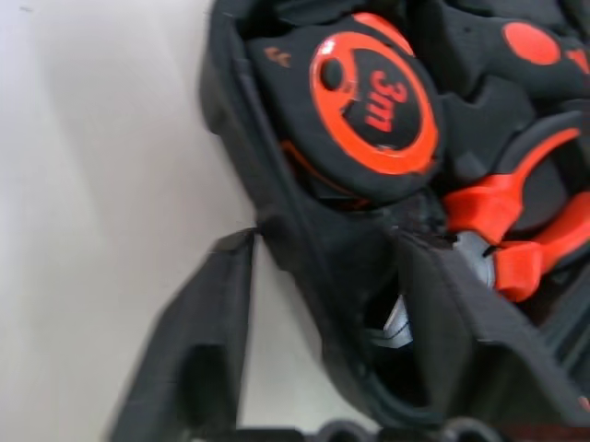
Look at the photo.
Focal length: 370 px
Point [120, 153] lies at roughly 0.105 metres from the camera.
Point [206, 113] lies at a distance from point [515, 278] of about 0.113 metres.
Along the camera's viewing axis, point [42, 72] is 0.102 metres out.
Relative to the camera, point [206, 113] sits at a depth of 0.108 metres.
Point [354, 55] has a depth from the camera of 0.105 metres.
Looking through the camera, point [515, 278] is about 0.120 metres away.
